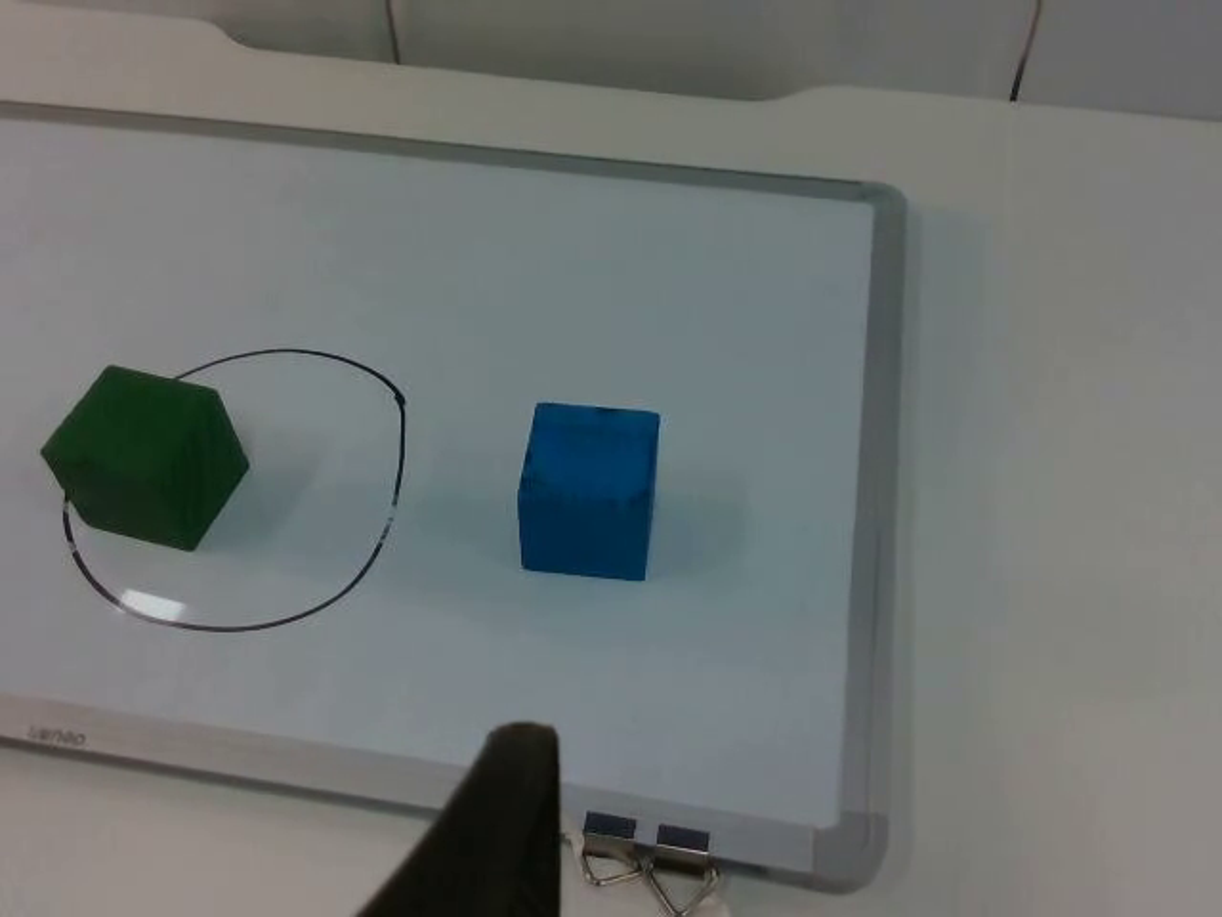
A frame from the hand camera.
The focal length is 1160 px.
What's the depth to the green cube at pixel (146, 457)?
45 centimetres
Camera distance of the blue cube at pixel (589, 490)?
43 centimetres
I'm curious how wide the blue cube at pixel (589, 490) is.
5 centimetres
